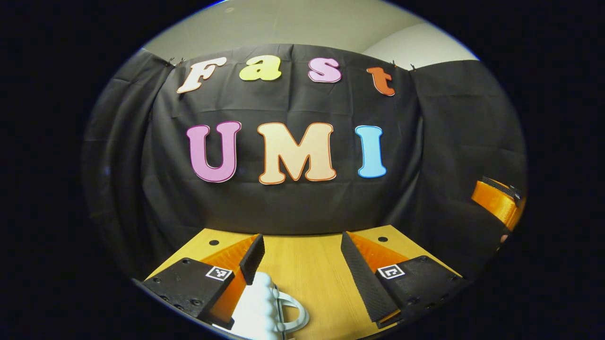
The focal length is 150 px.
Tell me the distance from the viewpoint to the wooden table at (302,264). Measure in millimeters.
484

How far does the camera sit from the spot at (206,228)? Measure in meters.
0.692

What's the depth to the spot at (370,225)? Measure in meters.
0.710

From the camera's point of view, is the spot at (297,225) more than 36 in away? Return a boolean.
False

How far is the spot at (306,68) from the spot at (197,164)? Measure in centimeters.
76.9

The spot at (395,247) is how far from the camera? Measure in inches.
19.9

